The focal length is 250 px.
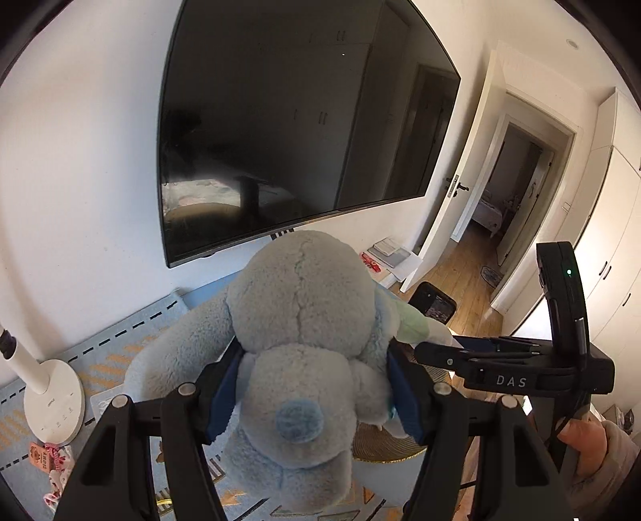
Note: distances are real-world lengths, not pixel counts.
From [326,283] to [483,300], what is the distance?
8.626 ft

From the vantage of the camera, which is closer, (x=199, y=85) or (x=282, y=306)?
(x=282, y=306)

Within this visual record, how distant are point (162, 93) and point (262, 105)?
0.125 metres

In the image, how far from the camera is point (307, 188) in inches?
15.48

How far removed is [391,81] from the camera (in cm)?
37.0

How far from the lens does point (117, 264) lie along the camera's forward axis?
30.1cm

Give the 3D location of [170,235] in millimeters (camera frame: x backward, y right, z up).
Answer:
(-255, -170, 48)

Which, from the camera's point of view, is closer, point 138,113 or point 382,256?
point 138,113

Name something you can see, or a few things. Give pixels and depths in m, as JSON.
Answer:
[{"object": "grey-blue plush dog", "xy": [297, 333], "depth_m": 0.093}]

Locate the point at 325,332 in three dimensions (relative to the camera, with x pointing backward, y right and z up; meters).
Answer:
(-0.094, 0.004, -0.022)

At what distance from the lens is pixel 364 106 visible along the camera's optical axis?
0.368m

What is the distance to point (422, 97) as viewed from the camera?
0.482m

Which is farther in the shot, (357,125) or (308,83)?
(357,125)

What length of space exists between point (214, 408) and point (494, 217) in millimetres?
4671

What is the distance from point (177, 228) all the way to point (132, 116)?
17.2 cm

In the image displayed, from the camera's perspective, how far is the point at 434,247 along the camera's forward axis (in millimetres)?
1769

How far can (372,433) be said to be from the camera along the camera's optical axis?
303mm

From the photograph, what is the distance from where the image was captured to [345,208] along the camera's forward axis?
0.514 m
